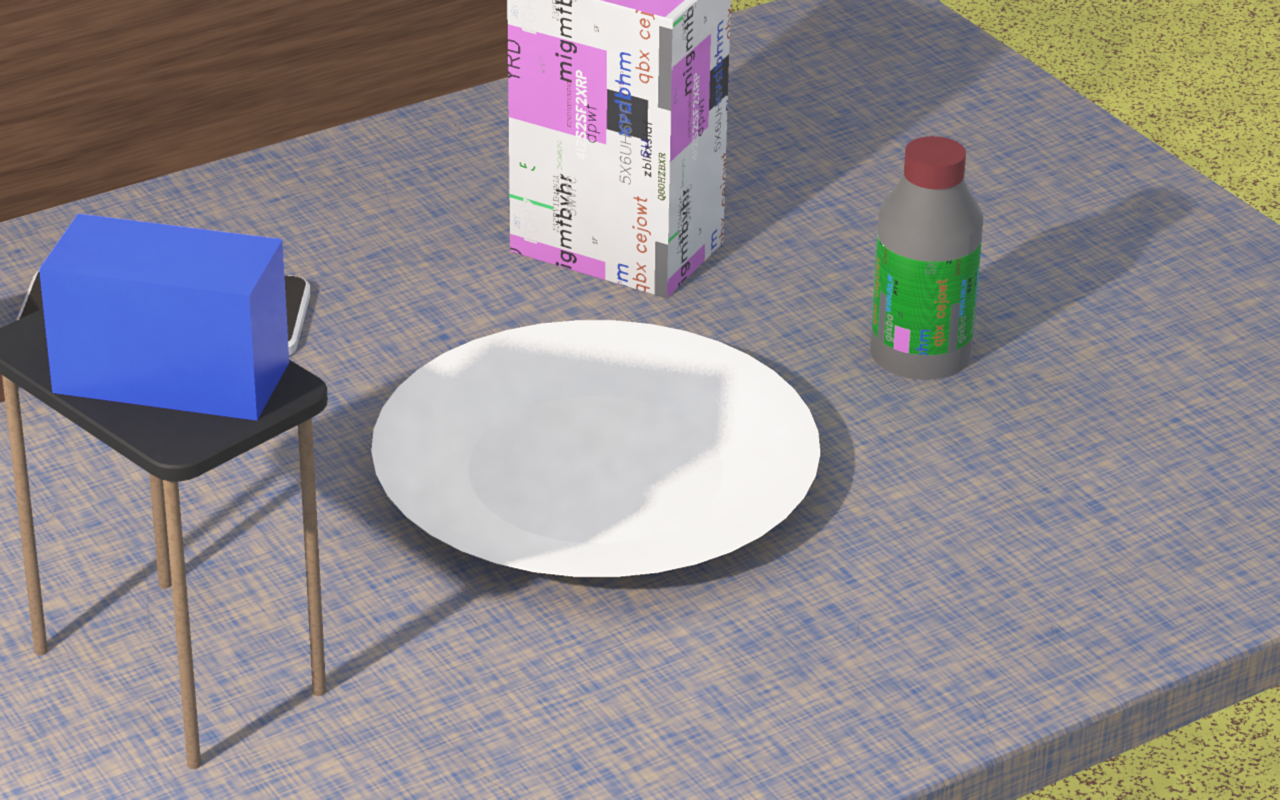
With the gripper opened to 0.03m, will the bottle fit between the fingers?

no

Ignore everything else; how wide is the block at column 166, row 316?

0.10m

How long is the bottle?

0.13m

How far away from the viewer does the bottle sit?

1.62m

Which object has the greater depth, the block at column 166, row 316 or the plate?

the plate

